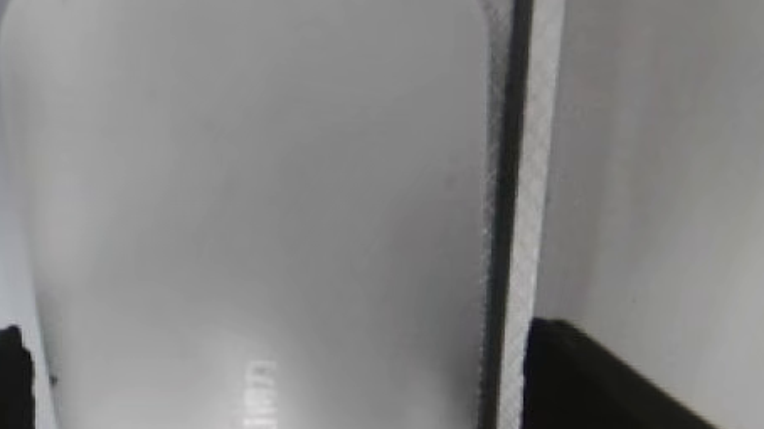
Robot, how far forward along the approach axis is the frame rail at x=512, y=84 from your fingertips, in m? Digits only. 0.026
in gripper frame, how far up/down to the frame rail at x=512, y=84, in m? up 0.036
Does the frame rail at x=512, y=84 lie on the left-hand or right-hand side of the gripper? right
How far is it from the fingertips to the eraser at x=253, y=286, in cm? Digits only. 1.6
